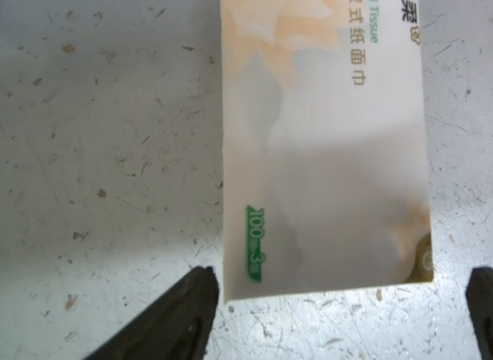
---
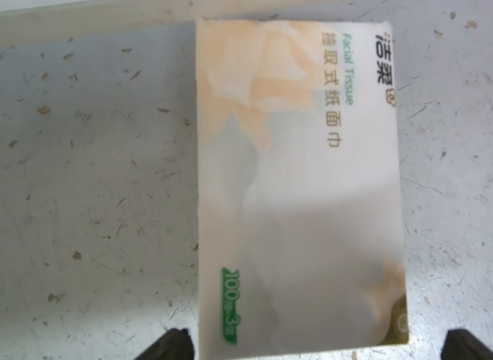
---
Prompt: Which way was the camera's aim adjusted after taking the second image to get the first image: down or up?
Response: down

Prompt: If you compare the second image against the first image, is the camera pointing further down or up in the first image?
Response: down

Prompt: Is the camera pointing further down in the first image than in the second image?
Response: yes

